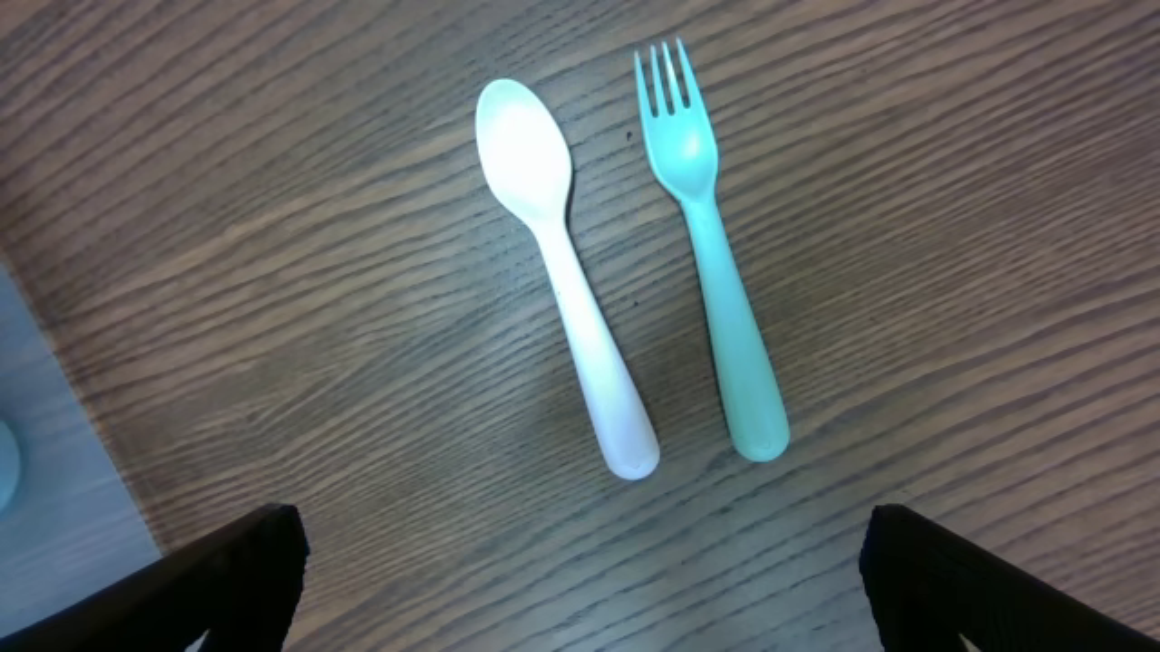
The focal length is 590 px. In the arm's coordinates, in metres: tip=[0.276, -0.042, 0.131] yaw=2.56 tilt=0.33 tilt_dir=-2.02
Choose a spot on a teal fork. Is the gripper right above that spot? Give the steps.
Teal fork: at (678, 129)
Spot straight below the gripper: (591, 378)
Error right in the picture ≈ 0.032 m
Error up in the picture ≈ 0.094 m
Picture right, in the arm's axes = (cos(yaw), sin(yaw)) = (cos(2.56), sin(2.56)) = (-0.836, 0.549)
Picture up, in the arm's axes = (-sin(yaw), cos(yaw)) = (-0.549, -0.836)
Move = error right × picture right + error up × picture up = 0.032 × (-0.836, 0.549) + 0.094 × (-0.549, -0.836) = (-0.078, -0.061) m
Target = tip + move = (0.276, -0.042) + (-0.078, -0.061) = (0.198, -0.103) m
Length of the move = √((-0.078)² + (-0.061)²) = 0.099 m
Lined up (within 0.02 m)? 0.099 ≥ 0.02, so no
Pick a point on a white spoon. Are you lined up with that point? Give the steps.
White spoon: at (521, 143)
Spot straight below the gripper: (591, 378)
Error right in the picture ≈ -0.027 m
Error up in the picture ≈ 0.089 m
Picture right, in the arm's axes = (cos(yaw), sin(yaw)) = (cos(2.56), sin(2.56)) = (-0.836, 0.549)
Picture up, in the arm's axes = (-sin(yaw), cos(yaw)) = (-0.549, -0.836)
Move = error right × picture right + error up × picture up = -0.027 × (-0.836, 0.549) + 0.089 × (-0.549, -0.836) = (-0.026, -0.089) m
Target = tip + move = (0.276, -0.042) + (-0.026, -0.089) = (0.250, -0.131) m
Length of the move = √((-0.026)² + (-0.089)²) = 0.093 m
Lined up (within 0.02 m)? 0.093 ≥ 0.02, so no
